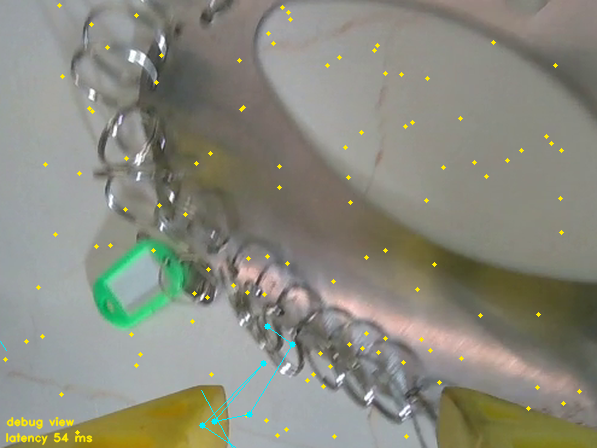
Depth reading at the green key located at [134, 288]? around 17.3 cm
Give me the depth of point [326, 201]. around 13.6 cm
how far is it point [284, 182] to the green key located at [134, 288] around 7.3 cm
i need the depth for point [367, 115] around 12.6 cm
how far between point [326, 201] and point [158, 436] around 8.1 cm
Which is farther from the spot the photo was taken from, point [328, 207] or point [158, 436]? point [328, 207]
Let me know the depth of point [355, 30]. around 12.1 cm
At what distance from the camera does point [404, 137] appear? around 12.3 cm
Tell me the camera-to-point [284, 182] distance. around 14.0 cm
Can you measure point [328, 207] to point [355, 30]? around 4.7 cm
